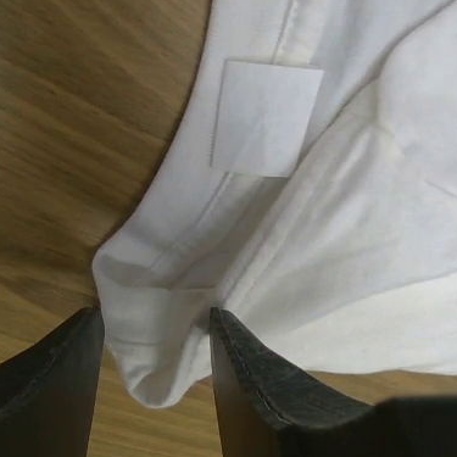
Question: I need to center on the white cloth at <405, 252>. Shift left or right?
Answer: right

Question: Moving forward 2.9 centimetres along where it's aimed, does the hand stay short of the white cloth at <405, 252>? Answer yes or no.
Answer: no

